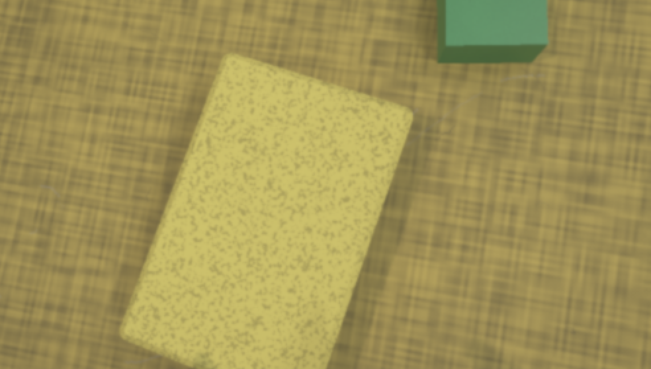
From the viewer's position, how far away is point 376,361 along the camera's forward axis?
8.57 inches

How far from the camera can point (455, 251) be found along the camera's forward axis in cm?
22.3

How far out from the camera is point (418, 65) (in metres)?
0.233

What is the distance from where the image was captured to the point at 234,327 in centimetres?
19.3

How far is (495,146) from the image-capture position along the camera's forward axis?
228mm
